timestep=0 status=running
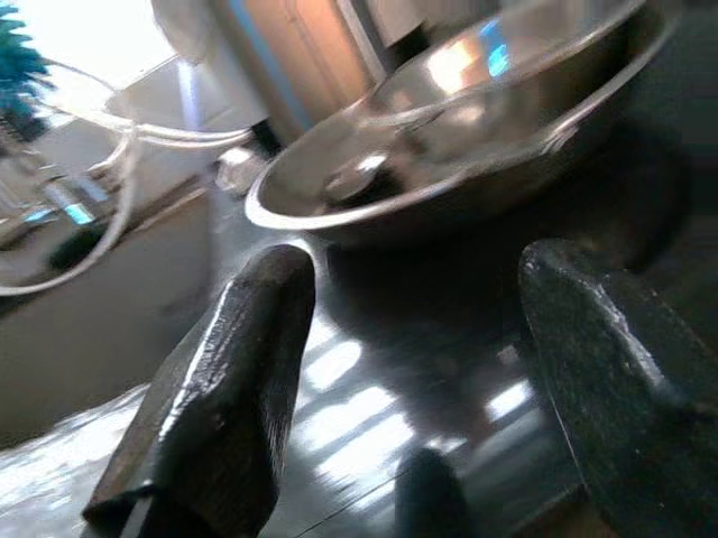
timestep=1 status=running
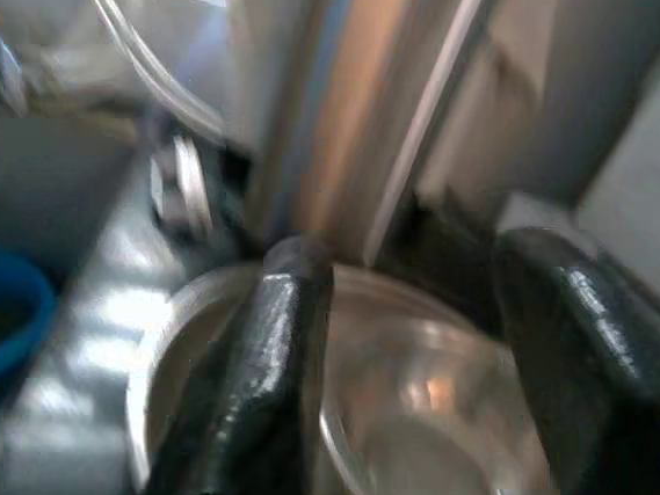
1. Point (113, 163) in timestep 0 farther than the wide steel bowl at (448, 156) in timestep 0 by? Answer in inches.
Around 7.0 inches, I think.
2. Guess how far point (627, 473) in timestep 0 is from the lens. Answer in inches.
About 2.4 inches.
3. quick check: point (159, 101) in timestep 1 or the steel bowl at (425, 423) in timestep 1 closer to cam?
The steel bowl at (425, 423) in timestep 1, I think.
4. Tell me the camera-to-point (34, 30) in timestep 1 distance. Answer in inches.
16.4 inches or so.
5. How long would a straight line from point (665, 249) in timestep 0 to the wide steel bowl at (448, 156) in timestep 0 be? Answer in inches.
Somewhere around 3.6 inches.
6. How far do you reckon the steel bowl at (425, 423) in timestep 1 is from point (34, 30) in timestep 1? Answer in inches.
Roughly 18.3 inches.
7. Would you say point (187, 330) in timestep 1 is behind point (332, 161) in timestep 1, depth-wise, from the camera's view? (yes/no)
No
